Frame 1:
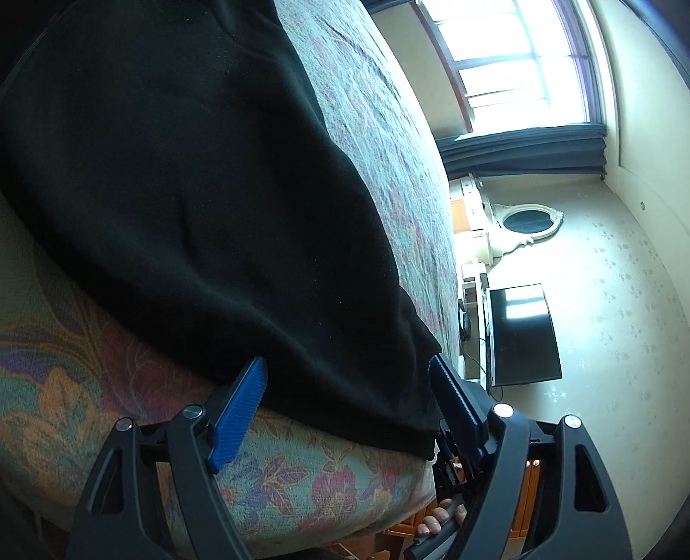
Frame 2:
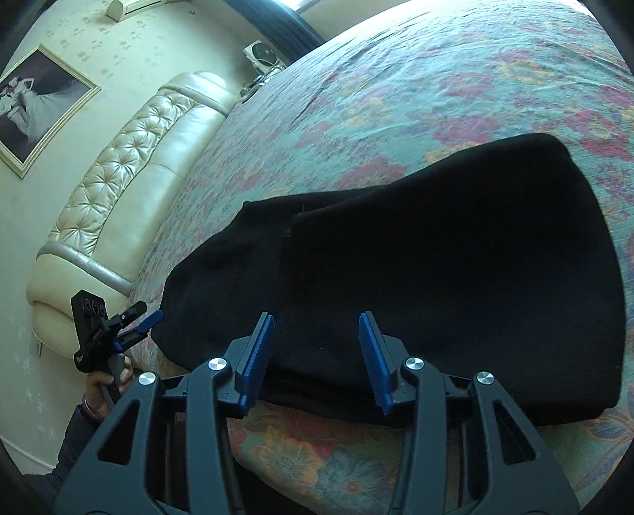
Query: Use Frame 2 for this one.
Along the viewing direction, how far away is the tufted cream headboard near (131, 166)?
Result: 979 mm
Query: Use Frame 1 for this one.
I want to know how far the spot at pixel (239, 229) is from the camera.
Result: 122 mm
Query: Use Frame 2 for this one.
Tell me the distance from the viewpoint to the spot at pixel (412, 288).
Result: 145 mm
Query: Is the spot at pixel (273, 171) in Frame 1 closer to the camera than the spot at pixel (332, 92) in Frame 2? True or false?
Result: true
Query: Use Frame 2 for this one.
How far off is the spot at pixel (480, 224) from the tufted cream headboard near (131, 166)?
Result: 1483 mm
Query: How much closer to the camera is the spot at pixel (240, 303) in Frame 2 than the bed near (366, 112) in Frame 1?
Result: 121 mm
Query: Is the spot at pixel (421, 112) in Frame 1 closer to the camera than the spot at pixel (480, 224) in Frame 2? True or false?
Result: false
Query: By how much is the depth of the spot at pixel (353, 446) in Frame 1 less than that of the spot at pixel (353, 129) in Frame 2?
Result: 110 mm
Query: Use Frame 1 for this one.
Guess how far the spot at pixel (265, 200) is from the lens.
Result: 139 mm
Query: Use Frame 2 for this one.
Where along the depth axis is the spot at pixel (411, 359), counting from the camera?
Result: 76 mm
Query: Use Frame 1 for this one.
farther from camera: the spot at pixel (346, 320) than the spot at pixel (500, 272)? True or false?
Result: false
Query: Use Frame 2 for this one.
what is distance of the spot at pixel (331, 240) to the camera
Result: 185 mm
